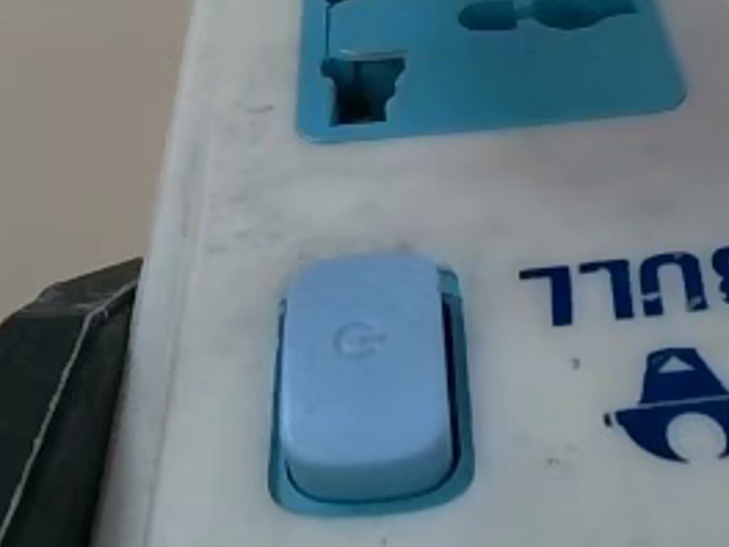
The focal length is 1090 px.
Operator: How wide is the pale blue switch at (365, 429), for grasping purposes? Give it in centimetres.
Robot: roughly 1.0 centimetres
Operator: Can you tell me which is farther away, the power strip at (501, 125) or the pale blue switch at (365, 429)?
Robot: the power strip
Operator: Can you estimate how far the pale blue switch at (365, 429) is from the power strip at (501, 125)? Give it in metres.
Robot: roughly 0.030 metres
